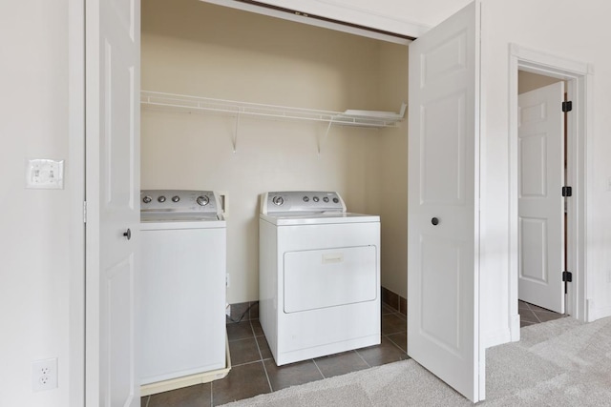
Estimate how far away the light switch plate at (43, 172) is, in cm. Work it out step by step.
Endpoints: (26, 174), (63, 174)
Real size ~ 12.8 cm
Apparent size = 63 - 26 = 37 px
Focal length ~ 280 px
Depth = focal length * real size / apparent size = 280 * 12.8 / 37 = 96.9 cm
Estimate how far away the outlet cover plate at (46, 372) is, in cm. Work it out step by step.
Endpoints: (45, 358), (45, 390)
Real size ~ 11.0 cm
Apparent size = 390 - 358 = 32 px
Depth = focal length * real size / apparent size = 280 * 11.0 / 32 = 96.2 cm
